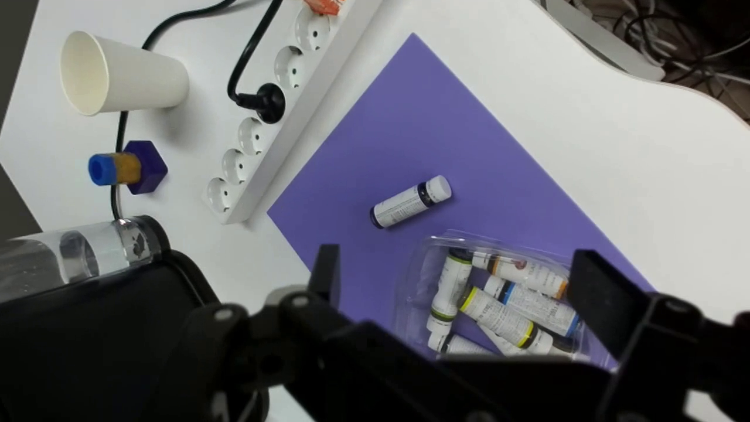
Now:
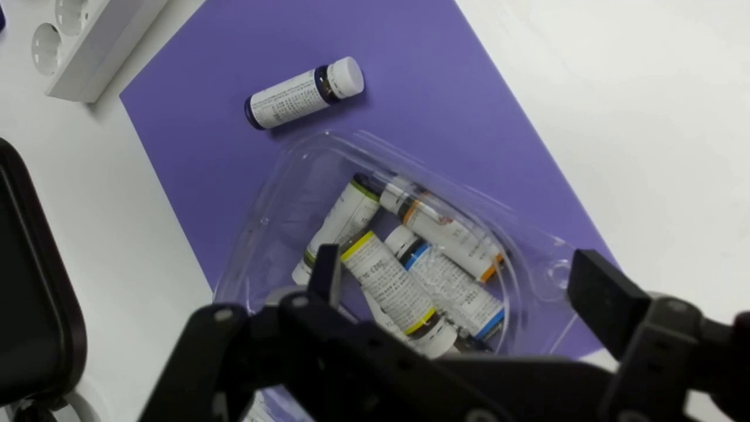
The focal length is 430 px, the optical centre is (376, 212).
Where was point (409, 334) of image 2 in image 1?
[520, 346]
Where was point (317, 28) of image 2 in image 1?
[407, 154]
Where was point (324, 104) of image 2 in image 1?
[426, 208]
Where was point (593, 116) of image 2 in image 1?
[611, 190]
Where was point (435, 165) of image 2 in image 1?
[509, 233]
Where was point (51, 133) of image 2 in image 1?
[217, 244]
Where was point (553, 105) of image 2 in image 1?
[582, 186]
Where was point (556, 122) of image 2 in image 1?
[586, 196]
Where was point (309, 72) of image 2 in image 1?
[413, 189]
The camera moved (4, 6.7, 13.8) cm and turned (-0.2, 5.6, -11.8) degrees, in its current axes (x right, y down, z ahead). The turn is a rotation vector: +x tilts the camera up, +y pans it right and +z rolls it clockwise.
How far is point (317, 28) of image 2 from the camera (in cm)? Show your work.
Same point in image 1: (407, 154)
Lens distortion: small
Without the rotation = (407, 154) rotated by (0.2, -5.6, 11.8) degrees = (377, 156)
Shift in y = 156 - 28 = 128 px
Pixels from centre = 156 - 212 = -56 px
Depth = (focal length * move down - pixels from centre * move ahead) / shift = (430 * 6.7 - (-56) * 13.8) / 128 = (2881 - (-772.8)) / 128 = 3653.8 / 128 = 28.5 cm
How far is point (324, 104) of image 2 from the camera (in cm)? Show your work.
Same point in image 1: (426, 208)
Lens distortion: small
Without the rotation = (426, 208) rotated by (0.2, -5.6, 11.8) degrees = (384, 212)
Shift in y = 212 - 104 = 108 px
Pixels from centre = 212 - 212 = 0 px
Depth = (focal length * move down - pixels from centre * move ahead) / shift = (430 * 6.7 - 0 * 13.8) / 108 = (2881 - 0) / 108 = 2881 / 108 = 26.7 cm
